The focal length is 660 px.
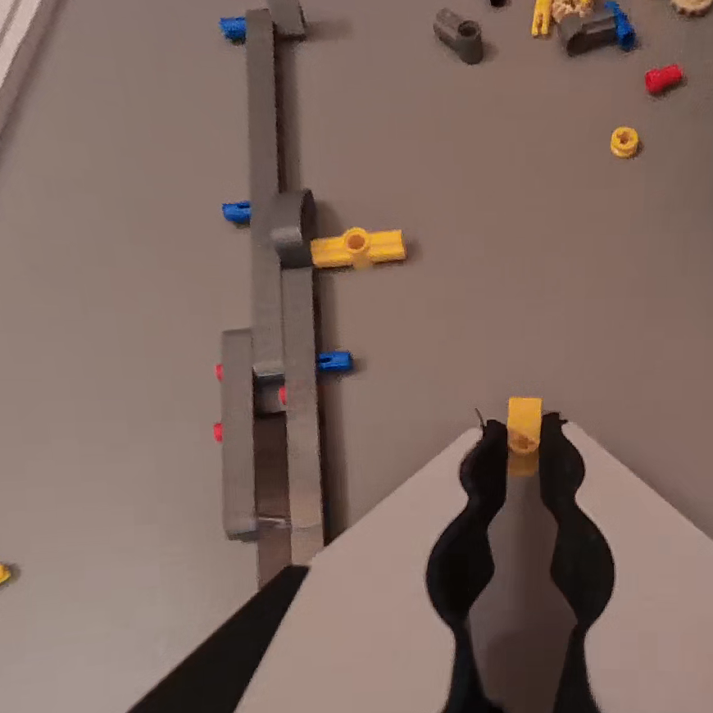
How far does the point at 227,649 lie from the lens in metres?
0.083

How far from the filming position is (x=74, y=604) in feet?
0.560

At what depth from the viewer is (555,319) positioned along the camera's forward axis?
17.5cm

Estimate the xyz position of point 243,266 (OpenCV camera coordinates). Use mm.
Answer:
(-27, -22, 204)

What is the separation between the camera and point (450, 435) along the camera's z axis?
0.550ft

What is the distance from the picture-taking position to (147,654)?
0.161 metres

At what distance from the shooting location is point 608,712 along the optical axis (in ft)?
0.203

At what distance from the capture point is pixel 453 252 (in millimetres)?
191

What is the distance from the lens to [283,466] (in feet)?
0.553

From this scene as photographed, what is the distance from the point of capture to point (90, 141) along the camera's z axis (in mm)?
235
